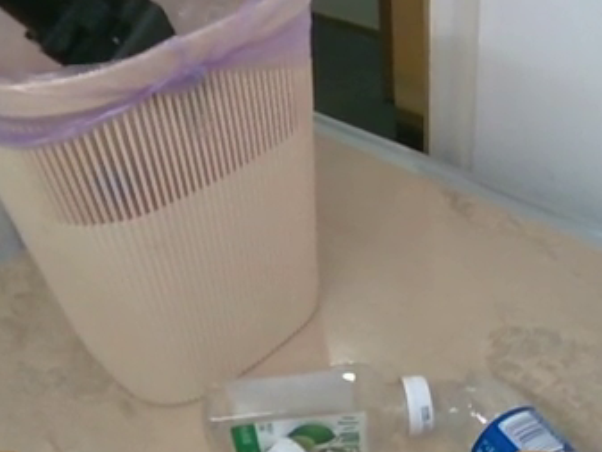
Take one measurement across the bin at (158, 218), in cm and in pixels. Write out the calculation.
True size ≈ 22.7 cm
Edge pixels: (17, 227), (310, 63)
Size in pixels = √((310 − 17)² + (227 − 63)²) = 336 px
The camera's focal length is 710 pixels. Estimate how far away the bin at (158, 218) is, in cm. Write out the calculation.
Depth = focal length × true size ÷ size in pixels = 710 × 22.7 ÷ 336 = 48.0 cm
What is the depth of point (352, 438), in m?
0.49
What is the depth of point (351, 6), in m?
2.77
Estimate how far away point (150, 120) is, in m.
0.41
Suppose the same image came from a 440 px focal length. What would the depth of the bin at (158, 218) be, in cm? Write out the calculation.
Depth = focal length × true size ÷ size in pixels = 440 × 22.7 ÷ 336 = 29.7 cm
